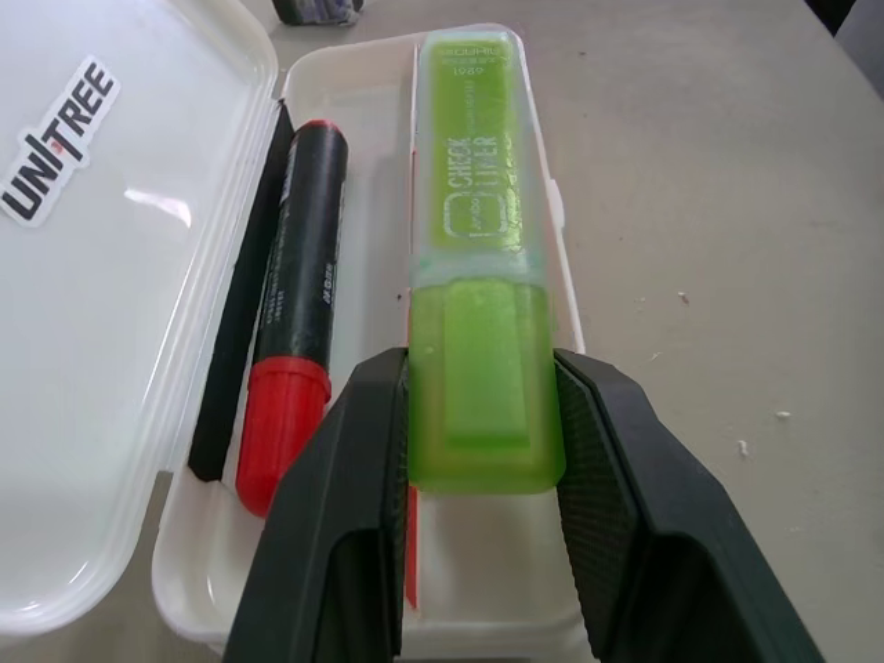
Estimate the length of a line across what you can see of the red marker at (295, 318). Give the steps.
True size ≈ 1.8 cm
Endpoints: (260, 314), (332, 323)
Apparent size = sqrt((332 - 260)^2 + (323 - 314)^2) = 73 px
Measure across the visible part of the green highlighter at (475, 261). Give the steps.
True size ≈ 2.6 cm
Endpoints: (412, 261), (543, 261)
Apparent size = 543 - 412 = 131 px
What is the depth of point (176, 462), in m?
0.120
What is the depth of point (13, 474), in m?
0.097
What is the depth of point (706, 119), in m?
0.193
